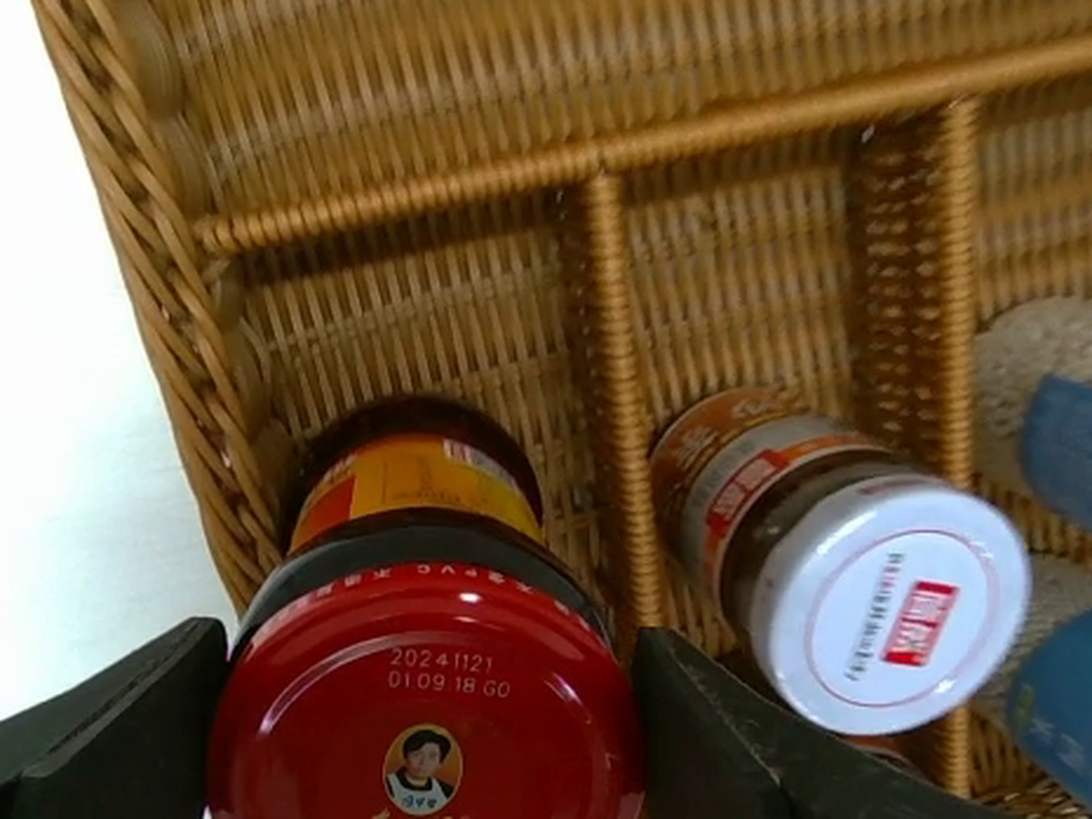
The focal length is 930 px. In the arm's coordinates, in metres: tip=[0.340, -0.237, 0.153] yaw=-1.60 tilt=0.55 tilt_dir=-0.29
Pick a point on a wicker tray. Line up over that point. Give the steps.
Wicker tray: pixel (576, 202)
Where the gripper would land: (428, 645)
Offset right in the picture: about 0.045 m
Offset up in the picture: about 0.066 m
Picture right, in the arm's axes = (cos(yaw), sin(yaw)) = (cos(-1.60), sin(-1.60)) = (-0.029, -1.000)
Picture up, in the arm's axes = (-sin(yaw), cos(yaw)) = (1.000, -0.029)
Move = offset right * picture right + offset up * picture up = 0.045 * (-0.029, -1.000) + 0.066 * (1.000, -0.029) = (0.065, -0.047) m
New position = tip + move = (0.340, -0.237) + (0.065, -0.047) = (0.405, -0.284) m
Length of the move = sqrt(0.065^2 + (-0.047)^2) = 0.080 m
Lined up before moving (within 0.02 m)? 0.080 >= 0.02, so no
